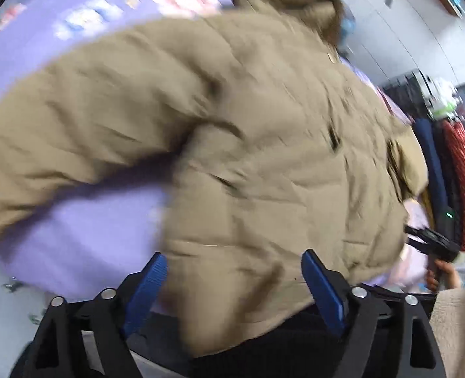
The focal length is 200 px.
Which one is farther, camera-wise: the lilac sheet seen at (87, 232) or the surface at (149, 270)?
The farther one is the lilac sheet seen at (87, 232).

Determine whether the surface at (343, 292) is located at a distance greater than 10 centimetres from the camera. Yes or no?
No.

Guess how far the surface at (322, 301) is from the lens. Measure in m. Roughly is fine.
It's about 0.07 metres away.

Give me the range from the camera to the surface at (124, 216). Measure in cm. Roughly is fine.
The surface at (124, 216) sits about 20 centimetres away.

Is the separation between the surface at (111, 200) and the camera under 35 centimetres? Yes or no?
Yes.

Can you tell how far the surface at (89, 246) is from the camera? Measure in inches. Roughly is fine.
Depth: 7 inches.

